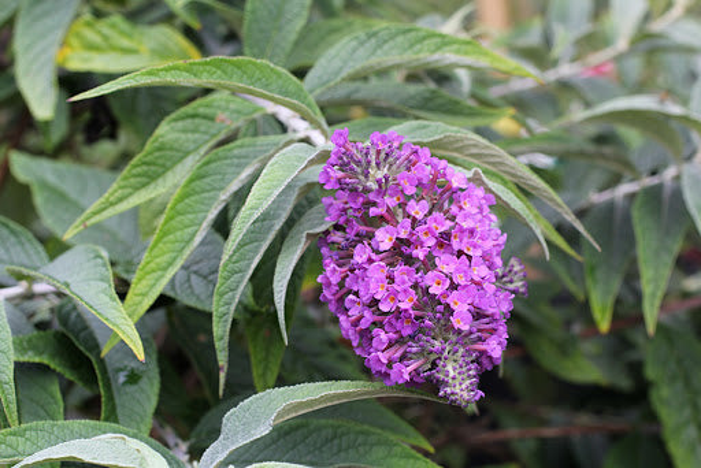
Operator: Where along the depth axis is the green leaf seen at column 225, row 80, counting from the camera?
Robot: 37.1 cm
